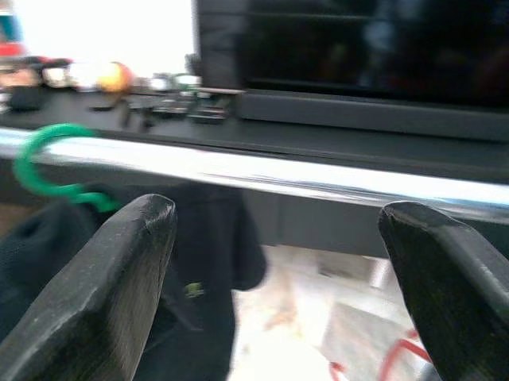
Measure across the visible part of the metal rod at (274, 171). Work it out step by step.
Physical span ≈ 1.8 cm
Endpoints: (272, 192), (276, 158)
Span in pixels = √((276 − 272)² + (192 − 158)²) = 34 px
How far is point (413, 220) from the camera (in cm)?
8.1
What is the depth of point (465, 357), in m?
0.065
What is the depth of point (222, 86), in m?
1.013
